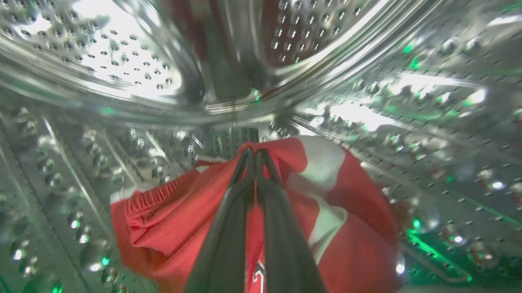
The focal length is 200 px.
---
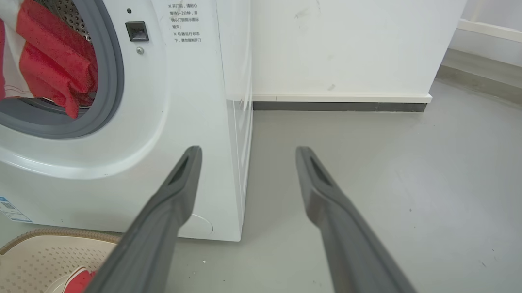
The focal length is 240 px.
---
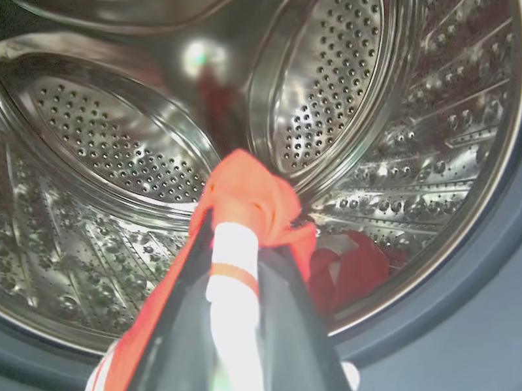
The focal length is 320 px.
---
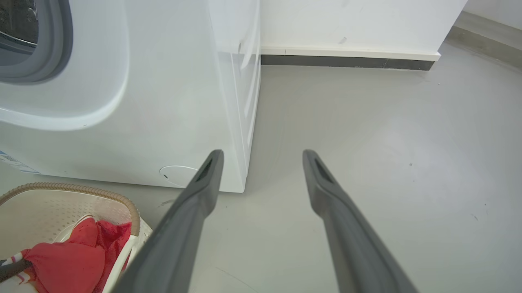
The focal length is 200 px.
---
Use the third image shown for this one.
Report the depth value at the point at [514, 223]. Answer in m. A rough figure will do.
0.18

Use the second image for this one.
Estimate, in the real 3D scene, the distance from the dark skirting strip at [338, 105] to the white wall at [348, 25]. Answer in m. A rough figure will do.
0.30

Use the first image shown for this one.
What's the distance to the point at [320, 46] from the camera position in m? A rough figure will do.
0.25

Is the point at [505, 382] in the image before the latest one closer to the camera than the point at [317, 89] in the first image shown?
Yep.

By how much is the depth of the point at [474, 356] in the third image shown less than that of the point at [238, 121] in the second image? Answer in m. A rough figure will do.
0.24

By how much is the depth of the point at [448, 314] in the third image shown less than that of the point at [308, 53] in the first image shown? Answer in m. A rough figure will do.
0.05

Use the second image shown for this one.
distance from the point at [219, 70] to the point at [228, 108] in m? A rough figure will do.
0.06

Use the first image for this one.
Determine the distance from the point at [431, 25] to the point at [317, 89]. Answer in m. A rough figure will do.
0.13

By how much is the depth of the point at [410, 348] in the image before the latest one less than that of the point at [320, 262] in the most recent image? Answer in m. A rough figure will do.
0.18

